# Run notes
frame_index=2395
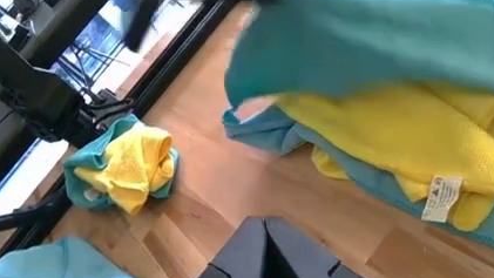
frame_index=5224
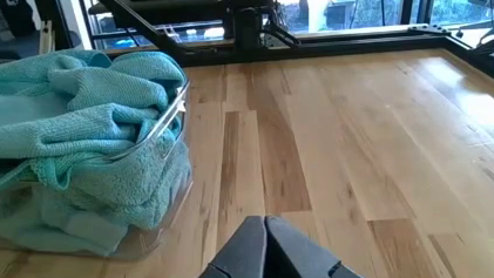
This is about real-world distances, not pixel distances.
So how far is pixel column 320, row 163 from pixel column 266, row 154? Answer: Around 6 cm.
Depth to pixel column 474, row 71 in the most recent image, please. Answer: Around 63 cm.
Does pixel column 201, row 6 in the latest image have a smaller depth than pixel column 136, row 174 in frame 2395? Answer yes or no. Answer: No.
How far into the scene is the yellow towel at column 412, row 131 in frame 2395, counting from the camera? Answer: Around 29 cm.
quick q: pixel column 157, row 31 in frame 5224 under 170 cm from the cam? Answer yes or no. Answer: Yes.
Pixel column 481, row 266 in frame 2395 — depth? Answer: Around 25 cm.
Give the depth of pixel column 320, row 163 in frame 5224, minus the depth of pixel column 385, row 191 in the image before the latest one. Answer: 12 cm.
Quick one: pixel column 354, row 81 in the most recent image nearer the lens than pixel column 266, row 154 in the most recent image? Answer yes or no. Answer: No.
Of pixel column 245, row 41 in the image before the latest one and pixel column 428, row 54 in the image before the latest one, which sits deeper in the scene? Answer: Pixel column 245, row 41 in the image before the latest one.
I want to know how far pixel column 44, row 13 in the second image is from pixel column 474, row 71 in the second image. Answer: Around 74 cm.
